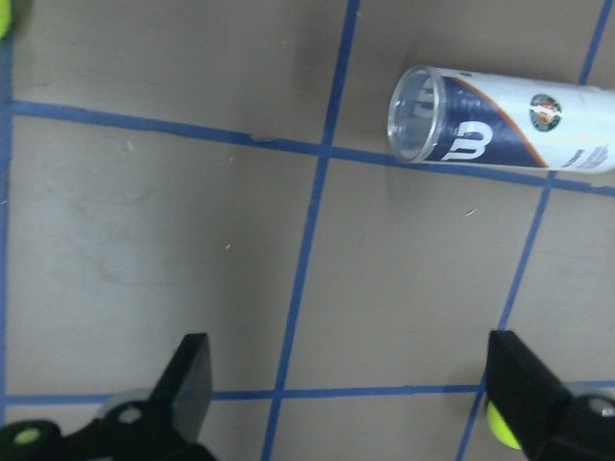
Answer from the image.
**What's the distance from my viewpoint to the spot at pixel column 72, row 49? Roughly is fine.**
Around 32 centimeters.

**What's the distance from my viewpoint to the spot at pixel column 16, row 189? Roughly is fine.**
Around 34 centimeters.

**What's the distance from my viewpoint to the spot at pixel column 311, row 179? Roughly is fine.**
Around 40 centimeters.

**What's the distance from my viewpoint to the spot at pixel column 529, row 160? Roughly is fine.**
Around 37 centimeters.

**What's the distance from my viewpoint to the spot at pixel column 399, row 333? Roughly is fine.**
Around 47 centimeters.

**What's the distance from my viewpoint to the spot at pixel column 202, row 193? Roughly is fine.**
Around 38 centimeters.

